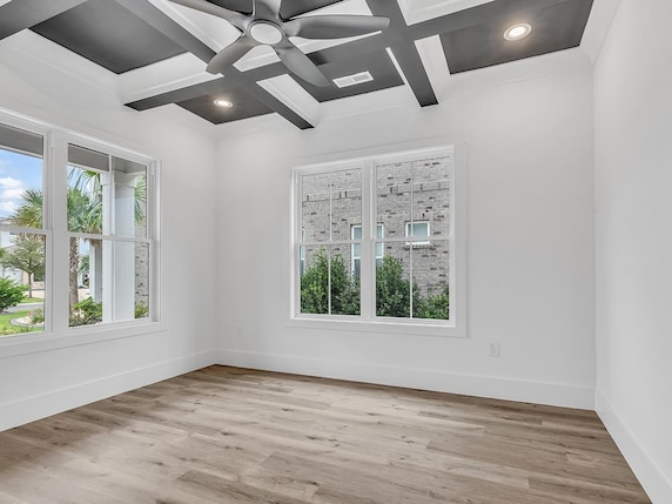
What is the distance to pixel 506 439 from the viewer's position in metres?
2.72

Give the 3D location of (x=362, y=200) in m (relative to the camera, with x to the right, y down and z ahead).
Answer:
(0.29, -0.57, 4.33)

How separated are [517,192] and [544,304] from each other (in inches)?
39.8

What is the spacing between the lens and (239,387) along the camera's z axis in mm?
3947

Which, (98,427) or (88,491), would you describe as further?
(98,427)

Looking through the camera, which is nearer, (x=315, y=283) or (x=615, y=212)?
(x=615, y=212)

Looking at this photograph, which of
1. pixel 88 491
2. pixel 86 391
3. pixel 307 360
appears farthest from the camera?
pixel 307 360

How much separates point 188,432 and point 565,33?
4.08 m

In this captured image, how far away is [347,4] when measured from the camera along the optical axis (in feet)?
8.71

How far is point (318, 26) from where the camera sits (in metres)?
2.28

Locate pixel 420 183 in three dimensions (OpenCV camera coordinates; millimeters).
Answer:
(860, -700, 4082)

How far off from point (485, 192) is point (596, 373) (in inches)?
69.0

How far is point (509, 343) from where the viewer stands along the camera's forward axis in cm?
354

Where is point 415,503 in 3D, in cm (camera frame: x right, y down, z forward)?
(40, 126, 200)

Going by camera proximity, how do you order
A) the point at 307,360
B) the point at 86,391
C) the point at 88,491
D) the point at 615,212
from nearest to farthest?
the point at 88,491, the point at 615,212, the point at 86,391, the point at 307,360

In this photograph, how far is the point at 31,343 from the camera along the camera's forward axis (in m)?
3.07

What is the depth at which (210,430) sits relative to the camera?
2.89 metres

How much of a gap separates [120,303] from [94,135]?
161cm

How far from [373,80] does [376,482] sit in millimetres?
3314

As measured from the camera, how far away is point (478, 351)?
144 inches

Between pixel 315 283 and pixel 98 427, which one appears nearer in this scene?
pixel 98 427

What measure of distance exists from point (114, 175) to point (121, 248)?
0.72 m

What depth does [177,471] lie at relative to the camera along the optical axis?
231 cm
